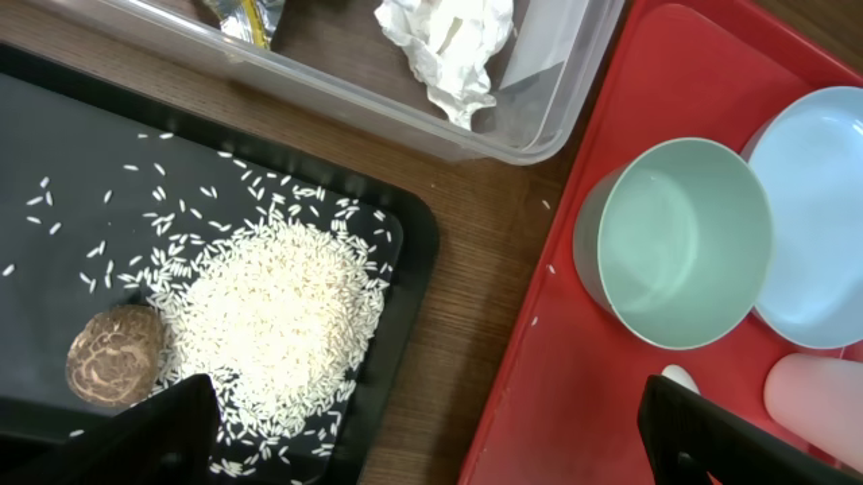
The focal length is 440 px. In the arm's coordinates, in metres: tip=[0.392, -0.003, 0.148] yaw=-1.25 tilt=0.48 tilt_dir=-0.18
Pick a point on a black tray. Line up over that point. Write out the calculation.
Black tray: at (37, 423)
Spot straight below the gripper: (364, 291)
Offset right in the image ≈ -0.159 m
Offset up in the image ≈ -0.061 m
Image right, in the arm's axes = (cos(yaw), sin(yaw)) = (cos(-1.25), sin(-1.25)) = (0.315, -0.949)
Image up, in the arm's axes = (-sin(yaw), cos(yaw)) = (0.949, 0.315)
Move = offset right · image right + offset up · image up = -0.159 · (0.315, -0.949) + (-0.061) · (0.949, 0.315) = (-0.108, 0.132) m
Goal = tip + move = (0.392, -0.003) + (-0.108, 0.132) = (0.284, 0.129) m
Distance to move = √((-0.108)² + 0.132²) = 0.171 m
Already lined up (within 0.02 m)? 0.171 ≥ 0.02, so no
